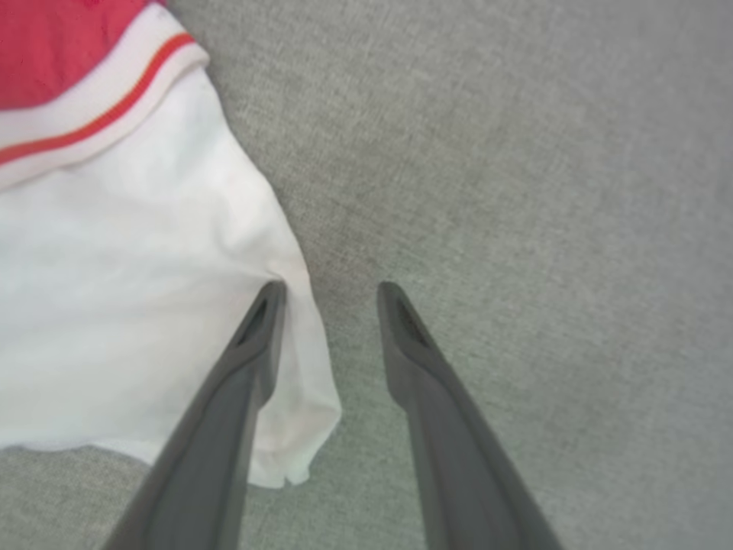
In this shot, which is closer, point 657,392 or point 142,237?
point 142,237

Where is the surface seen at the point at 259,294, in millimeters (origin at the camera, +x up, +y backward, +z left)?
(-5, -97, 29)

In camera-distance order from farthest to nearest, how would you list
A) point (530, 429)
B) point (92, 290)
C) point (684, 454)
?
point (684, 454) → point (530, 429) → point (92, 290)

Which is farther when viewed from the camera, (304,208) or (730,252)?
(730,252)

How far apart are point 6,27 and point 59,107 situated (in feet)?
0.077

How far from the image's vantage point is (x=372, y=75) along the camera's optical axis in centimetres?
11.0

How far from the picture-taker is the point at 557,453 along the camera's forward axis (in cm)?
13.9

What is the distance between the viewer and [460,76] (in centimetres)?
11.7

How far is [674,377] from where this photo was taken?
151 millimetres

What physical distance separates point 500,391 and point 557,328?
29 mm

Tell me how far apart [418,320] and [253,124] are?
7.0 cm

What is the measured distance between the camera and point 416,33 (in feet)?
0.369

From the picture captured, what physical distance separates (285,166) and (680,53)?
15.3 centimetres

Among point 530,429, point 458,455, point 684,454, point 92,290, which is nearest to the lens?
point 458,455

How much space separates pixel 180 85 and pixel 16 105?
41 mm

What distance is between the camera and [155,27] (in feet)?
0.287

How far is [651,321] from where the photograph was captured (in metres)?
0.145

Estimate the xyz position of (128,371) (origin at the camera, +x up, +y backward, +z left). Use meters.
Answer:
(-0.027, -0.097, 0.067)

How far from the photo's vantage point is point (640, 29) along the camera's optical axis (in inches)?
5.38

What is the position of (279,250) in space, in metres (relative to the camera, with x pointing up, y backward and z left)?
(0.007, -0.104, 0.025)

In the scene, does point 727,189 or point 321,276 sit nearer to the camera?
point 321,276

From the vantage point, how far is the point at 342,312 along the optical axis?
0.113 meters

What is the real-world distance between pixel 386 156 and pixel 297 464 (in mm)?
98
